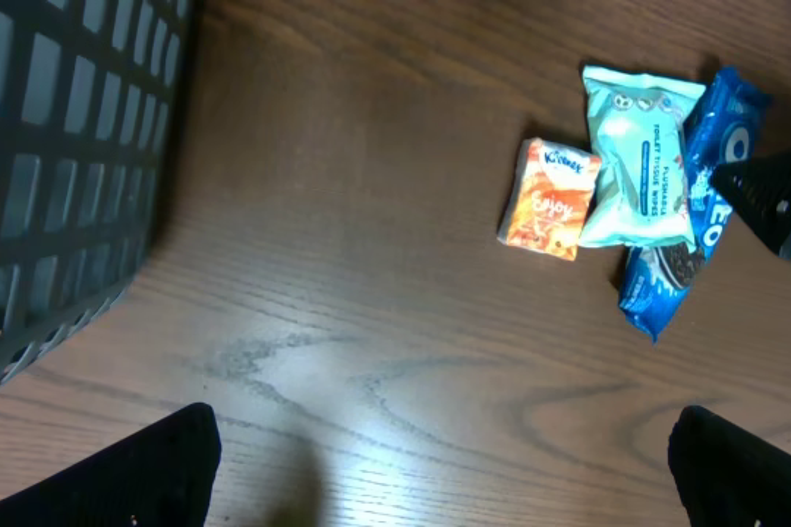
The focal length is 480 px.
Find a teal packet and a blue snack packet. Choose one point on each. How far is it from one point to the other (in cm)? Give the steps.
Teal packet: pixel (640, 104), depth ≈ 31.0 cm
Blue snack packet: pixel (722, 125), depth ≈ 32.4 cm
Offset across the image ≈ 6.3 cm
Depth offset = 32.4 - 31.0 = 1.4 cm
Straight-line distance = √(offset across the image² + depth offset²) = √(6.3² + 1.4²) = 6.5 cm
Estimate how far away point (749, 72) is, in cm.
35.7
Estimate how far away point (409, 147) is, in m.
0.324
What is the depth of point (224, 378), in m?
0.324
